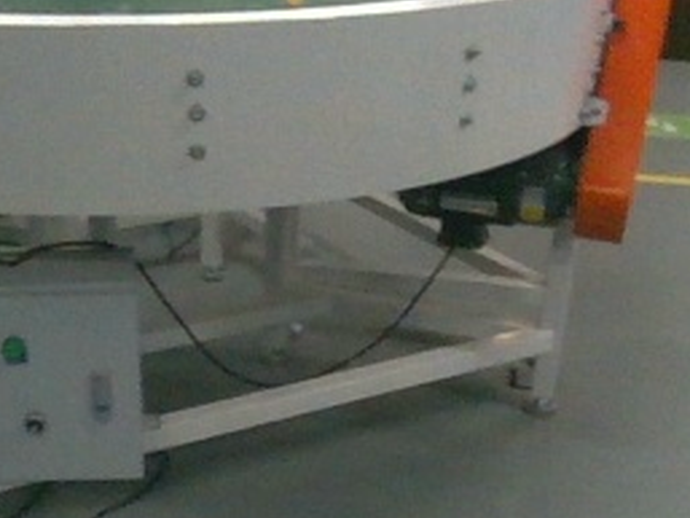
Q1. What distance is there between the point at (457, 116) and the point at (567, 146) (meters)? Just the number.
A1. 0.40

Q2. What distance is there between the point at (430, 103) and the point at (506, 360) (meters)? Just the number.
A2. 0.75

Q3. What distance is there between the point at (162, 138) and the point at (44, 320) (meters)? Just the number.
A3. 0.33

